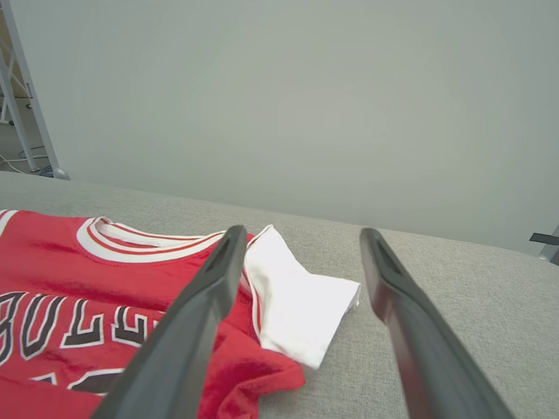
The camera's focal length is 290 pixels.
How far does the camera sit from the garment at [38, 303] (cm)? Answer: 21.9 centimeters.
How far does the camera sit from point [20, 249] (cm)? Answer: 28.0 centimeters.
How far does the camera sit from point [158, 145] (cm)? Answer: 66.2 centimeters.
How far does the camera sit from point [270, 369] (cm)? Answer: 17.6 centimeters.
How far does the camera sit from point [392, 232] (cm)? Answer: 40.5 centimeters.
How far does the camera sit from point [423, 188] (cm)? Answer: 56.2 centimeters.
